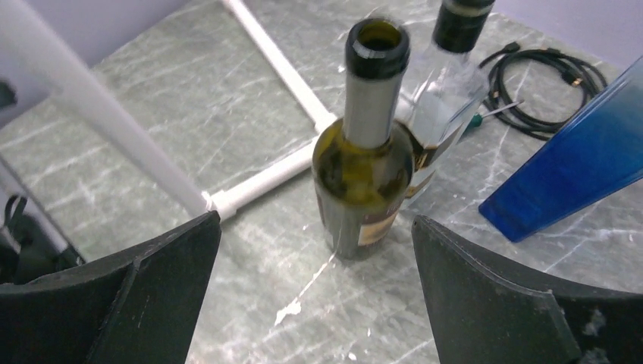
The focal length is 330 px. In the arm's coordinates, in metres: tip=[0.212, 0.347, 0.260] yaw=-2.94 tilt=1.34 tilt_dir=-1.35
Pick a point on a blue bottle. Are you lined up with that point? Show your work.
Blue bottle: pixel (585, 163)
Going straight down, the gripper lands at: (337, 297)
Gap right in the picture ≈ 0.199 m
Gap up in the picture ≈ 0.077 m
Picture right, in the arm's axes = (cos(yaw), sin(yaw)) = (cos(-2.94), sin(-2.94)) = (-0.980, -0.200)
Picture up, in the arm's axes = (-sin(yaw), cos(yaw)) = (0.200, -0.980)
Move = gap right * picture right + gap up * picture up = 0.199 * (-0.980, -0.200) + 0.077 * (0.200, -0.980) = (-0.180, -0.115) m
New position = tip + move = (0.212, 0.347) + (-0.180, -0.115) = (0.032, 0.232) m
Distance to move = sqrt((-0.180)^2 + (-0.115)^2) = 0.214 m
Lined up (within 0.02 m)? 0.214 >= 0.02, so no
